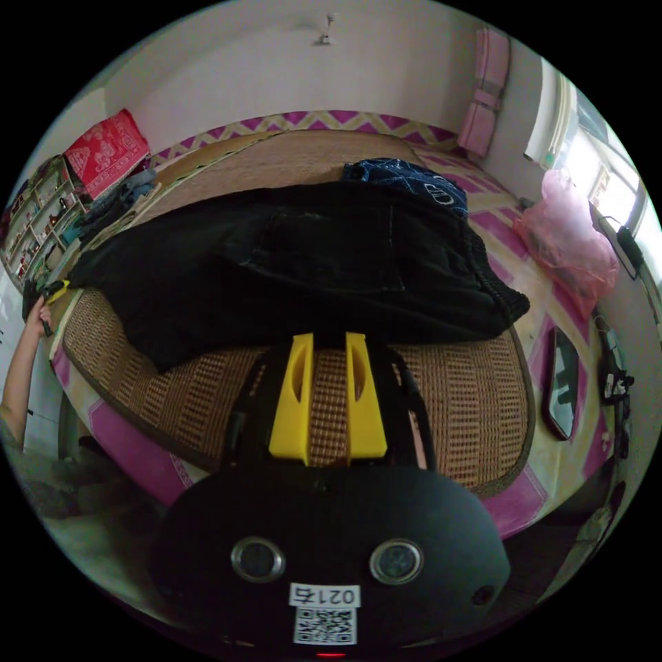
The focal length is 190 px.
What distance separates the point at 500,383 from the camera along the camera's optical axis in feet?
0.71

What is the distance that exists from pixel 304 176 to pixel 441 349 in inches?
24.24

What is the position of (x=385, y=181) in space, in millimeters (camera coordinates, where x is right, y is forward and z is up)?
(130, 385, 387)

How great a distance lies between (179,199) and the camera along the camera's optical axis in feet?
1.52

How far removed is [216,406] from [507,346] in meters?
0.44

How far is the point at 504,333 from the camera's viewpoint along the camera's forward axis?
256 mm

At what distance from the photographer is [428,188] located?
37.6 centimetres

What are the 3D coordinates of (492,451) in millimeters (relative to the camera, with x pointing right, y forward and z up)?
(201, 170, -144)

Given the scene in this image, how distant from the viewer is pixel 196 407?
0.21 metres

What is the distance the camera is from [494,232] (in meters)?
0.41

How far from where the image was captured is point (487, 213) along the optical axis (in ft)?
1.54

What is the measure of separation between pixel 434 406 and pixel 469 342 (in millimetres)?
117

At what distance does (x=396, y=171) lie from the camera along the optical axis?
404 millimetres

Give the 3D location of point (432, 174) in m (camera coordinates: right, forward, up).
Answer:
(0.323, 0.450, 0.522)

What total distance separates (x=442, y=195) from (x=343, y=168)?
1.194 feet

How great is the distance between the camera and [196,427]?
19.4 centimetres

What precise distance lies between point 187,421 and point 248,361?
11.8 centimetres
